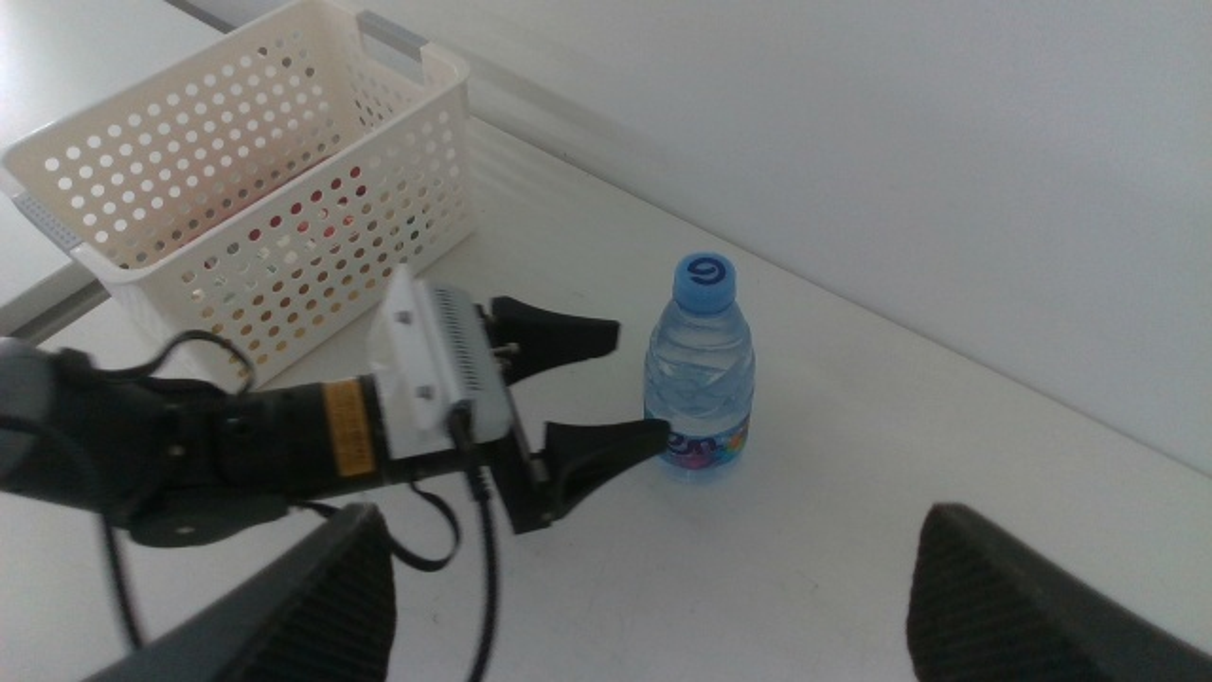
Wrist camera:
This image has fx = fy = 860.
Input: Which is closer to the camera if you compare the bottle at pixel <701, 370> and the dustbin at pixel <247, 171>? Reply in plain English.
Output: Checking the bottle at pixel <701, 370> against the dustbin at pixel <247, 171>, the one with less depth is the bottle.
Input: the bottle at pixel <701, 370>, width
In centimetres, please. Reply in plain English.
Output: Measured across, the bottle at pixel <701, 370> comes to 6 centimetres.
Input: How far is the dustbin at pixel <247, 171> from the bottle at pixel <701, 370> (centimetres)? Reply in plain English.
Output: The vector from the dustbin at pixel <247, 171> to the bottle at pixel <701, 370> has a length of 43 centimetres.
